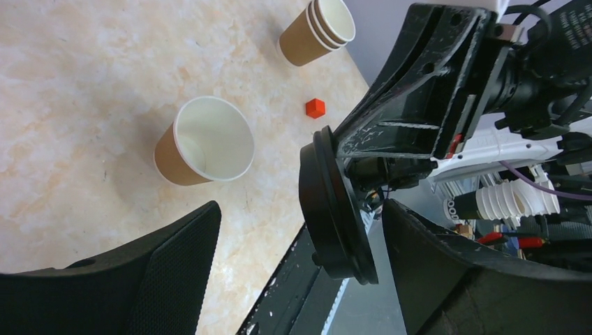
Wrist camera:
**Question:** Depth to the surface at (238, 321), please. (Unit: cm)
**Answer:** Estimated at 36.3 cm.

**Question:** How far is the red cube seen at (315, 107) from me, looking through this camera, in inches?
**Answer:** The red cube seen at (315, 107) sits about 21.2 in away.

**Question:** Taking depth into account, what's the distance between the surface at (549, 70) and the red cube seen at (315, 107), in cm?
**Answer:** About 35.4 cm.

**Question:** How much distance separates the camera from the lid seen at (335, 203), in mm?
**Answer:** Maybe 130 mm.

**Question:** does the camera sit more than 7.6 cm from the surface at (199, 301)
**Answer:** Yes

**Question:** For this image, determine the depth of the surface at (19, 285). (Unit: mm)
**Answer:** Its depth is about 43 mm.

